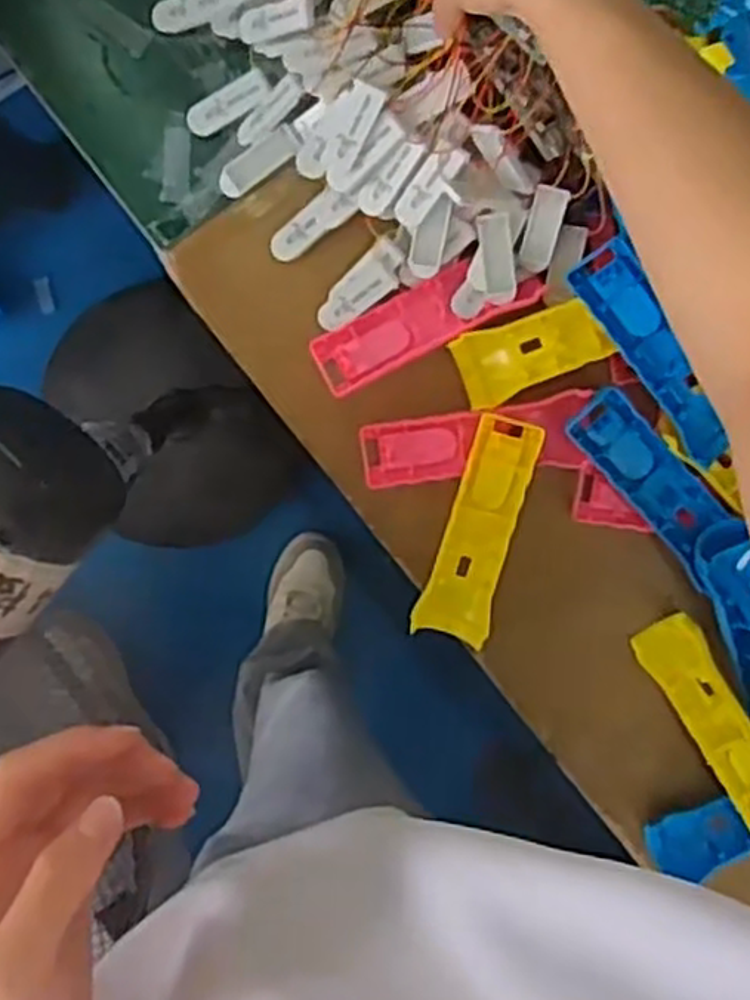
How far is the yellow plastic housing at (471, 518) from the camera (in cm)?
66.9
